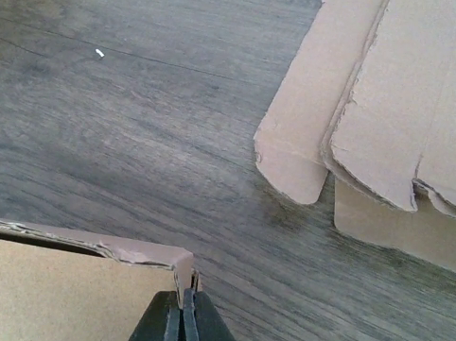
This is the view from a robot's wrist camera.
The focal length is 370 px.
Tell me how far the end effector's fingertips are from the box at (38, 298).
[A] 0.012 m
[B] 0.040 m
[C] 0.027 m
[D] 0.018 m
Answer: [B]
